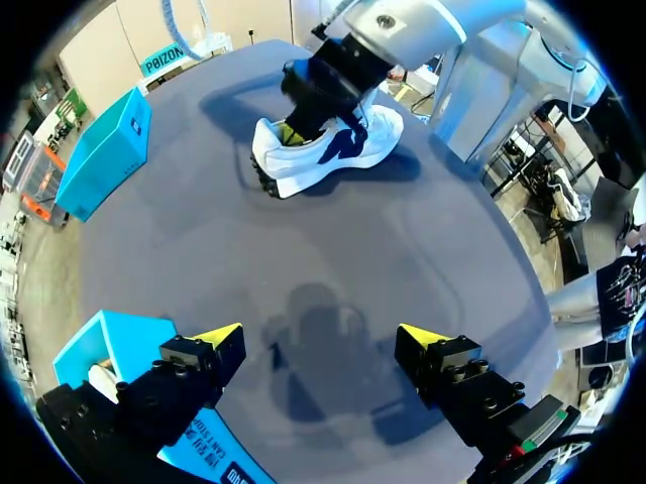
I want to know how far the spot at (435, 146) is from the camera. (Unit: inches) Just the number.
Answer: 15.1
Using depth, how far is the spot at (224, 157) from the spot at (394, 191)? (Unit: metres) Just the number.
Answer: 0.326
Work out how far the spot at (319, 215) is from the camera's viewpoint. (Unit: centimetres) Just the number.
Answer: 32.2
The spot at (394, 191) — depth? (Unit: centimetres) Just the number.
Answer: 33.9
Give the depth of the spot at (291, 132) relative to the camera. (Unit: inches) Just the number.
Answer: 10.6
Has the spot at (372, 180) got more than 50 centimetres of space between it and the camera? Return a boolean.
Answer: False
